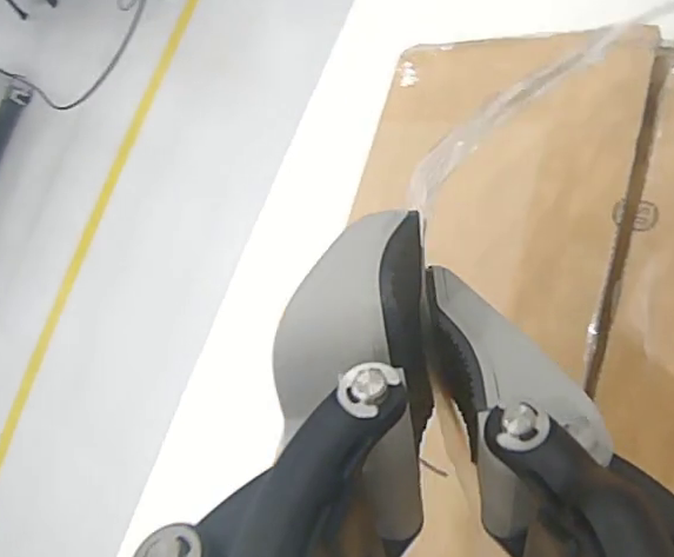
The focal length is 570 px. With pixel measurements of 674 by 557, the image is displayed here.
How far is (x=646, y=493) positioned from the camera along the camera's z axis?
0.07 meters

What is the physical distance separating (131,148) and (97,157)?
0.813ft

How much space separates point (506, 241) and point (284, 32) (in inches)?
69.05

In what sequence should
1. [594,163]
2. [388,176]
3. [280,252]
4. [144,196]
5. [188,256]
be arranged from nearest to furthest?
[594,163], [388,176], [280,252], [188,256], [144,196]

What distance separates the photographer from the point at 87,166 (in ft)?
7.96

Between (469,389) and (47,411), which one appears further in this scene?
(47,411)

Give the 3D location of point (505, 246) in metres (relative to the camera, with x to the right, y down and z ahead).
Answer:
(0.058, -0.011, 0.189)

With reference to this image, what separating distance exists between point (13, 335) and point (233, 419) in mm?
2239

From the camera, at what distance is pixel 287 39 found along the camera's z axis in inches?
68.74

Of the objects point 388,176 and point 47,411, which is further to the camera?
point 47,411

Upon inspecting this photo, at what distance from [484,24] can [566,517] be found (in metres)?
0.43

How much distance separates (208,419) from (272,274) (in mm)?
140

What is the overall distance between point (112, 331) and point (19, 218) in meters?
1.11

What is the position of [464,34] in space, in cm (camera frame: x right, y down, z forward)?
(10.0, -19.7, 44.0)

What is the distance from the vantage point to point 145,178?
2.09m

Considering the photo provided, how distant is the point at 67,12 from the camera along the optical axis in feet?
10.31

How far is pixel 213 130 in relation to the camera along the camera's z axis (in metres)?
1.88

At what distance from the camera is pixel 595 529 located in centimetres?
6.7

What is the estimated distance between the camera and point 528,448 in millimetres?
83

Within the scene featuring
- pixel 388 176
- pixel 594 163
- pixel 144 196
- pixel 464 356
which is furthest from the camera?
pixel 144 196

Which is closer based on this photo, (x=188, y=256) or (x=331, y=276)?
(x=331, y=276)

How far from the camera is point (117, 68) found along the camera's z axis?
2514mm

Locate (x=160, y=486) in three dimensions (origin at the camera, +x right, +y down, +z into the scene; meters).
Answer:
(-0.158, 0.189, 0.552)
